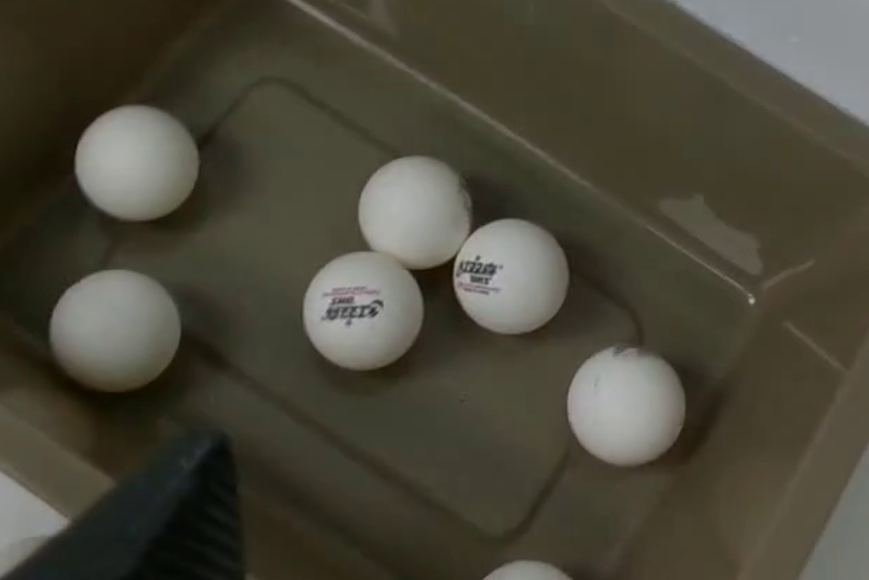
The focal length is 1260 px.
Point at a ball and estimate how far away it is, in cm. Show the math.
Pixel: (117, 320)
Edges: (49, 331), (180, 331)
Span in pixels = 180 - 49 = 131 px
True span ≈ 3.8 cm
Depth = focal length * true span / span in pixels = 1260 * 3.8 / 131 = 36.5 cm
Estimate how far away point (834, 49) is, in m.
0.372
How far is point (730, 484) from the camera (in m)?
0.368
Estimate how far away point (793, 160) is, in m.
0.381
